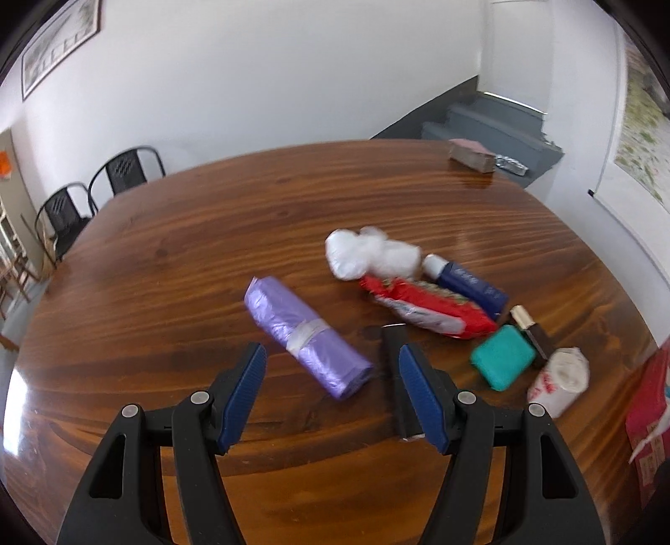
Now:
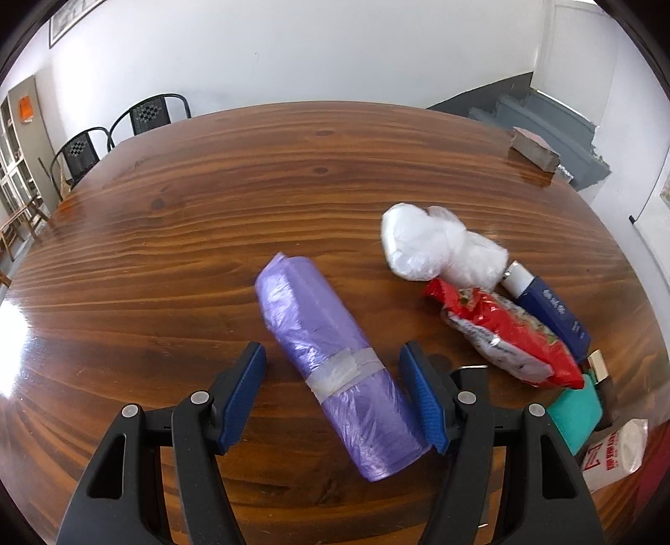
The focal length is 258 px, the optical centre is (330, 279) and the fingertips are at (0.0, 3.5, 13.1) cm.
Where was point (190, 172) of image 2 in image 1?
[180, 225]
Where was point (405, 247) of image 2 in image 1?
[340, 259]
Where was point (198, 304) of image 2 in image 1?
[209, 317]
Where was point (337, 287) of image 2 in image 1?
[300, 293]
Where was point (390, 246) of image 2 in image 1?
[332, 260]
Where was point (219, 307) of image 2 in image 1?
[224, 316]
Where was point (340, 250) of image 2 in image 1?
[303, 269]
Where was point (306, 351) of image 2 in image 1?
[281, 329]
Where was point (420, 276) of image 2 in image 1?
[353, 276]
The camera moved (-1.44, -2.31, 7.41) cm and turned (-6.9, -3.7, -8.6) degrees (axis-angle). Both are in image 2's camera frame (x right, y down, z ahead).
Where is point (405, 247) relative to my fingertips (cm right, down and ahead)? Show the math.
In image 1: (340, 259)
Lens distortion: small
Without the rotation = (340, 259) rotated by (6.9, 3.7, 8.6) degrees = (362, 230)
Parallax in x = 362 - 405 = -43 px
Pixels from centre = 362 - 330 = 32 px
Depth = (focal length * move right - pixels from centre * move ahead) / parallax = (258 * (-1.44) - 32 * 7.41) / (-43) = (-371.52 - 237.12) / (-43) = -608.64 / (-43) = 14.2 cm
Right of the camera: about 4.3 cm
Down from the camera: about -1.8 cm
Offset = (right, down, depth) - fingertips = (4.3, -1.8, 14.2) - (0.0, 3.5, 13.1) = (4.3, -5.3, 1.1) cm
Between the fingers? no
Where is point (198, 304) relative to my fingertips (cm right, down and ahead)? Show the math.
In image 1: (209, 317)
Lens distortion: noticeable, but triangulation still works here
Without the rotation = (209, 317) rotated by (6.9, 3.7, 8.6) degrees = (228, 269)
Parallax in y = 269 - 304 = -35 px
Pixels from centre = 269 - 279 = -10 px
Depth = (focal length * move down - pixels from centre * move ahead) / parallax = (258 * (-2.31) - (-10) * 7.41) / (-35) = (-595.98 - (-74.1)) / (-35) = -521.88 / (-35) = 14.9 cm
Right of the camera: about -8.4 cm
Down from the camera: about 1.6 cm
Offset = (right, down, depth) - fingertips = (-8.4, 1.6, 14.9) - (0.0, 3.5, 13.1) = (-8.4, -1.9, 1.8) cm
Between the fingers? no
